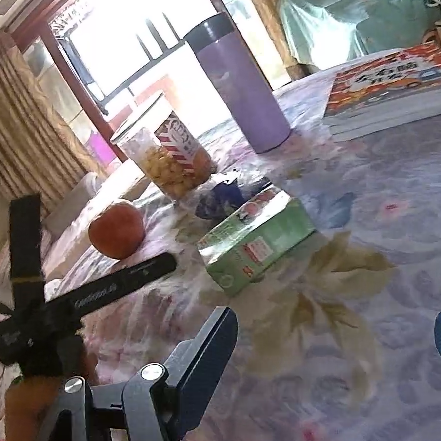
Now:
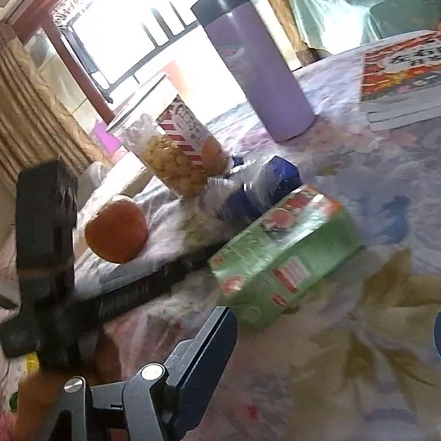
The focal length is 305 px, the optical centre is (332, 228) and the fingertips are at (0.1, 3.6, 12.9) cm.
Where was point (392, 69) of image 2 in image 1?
[355, 88]
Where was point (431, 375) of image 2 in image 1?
[355, 319]
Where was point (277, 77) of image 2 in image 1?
[258, 96]
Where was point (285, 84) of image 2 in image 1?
[265, 102]
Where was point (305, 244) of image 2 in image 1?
[269, 228]
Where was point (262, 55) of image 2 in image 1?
[245, 77]
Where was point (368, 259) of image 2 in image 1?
[317, 239]
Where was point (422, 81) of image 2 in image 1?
[376, 97]
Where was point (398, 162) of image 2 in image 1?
[351, 166]
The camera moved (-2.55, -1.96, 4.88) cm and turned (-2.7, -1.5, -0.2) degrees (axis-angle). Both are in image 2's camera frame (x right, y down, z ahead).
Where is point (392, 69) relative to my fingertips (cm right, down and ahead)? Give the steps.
In image 1: (355, 88)
Lens distortion: too large to triangulate
Depth: about 28.4 cm
Right of the camera: about 6.3 cm
Down from the camera: about -16.6 cm
From the fingertips = (right, down, depth) - fingertips = (6.3, -16.6, 28.4) - (0.1, 3.6, 12.9) = (6.2, -20.2, 15.5) cm
Is that point where the fingertips would close? no
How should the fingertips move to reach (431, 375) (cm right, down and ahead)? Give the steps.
In image 1: (355, 319)
Lens distortion: too large to triangulate
Depth: about 11.4 cm
Right of the camera: about 4.2 cm
Down from the camera: about 6.2 cm
From the fingertips = (right, down, depth) - fingertips = (4.2, 6.2, 11.4) - (0.1, 3.6, 12.9) = (4.1, 2.6, -1.5) cm
Is that point where the fingertips would close? no
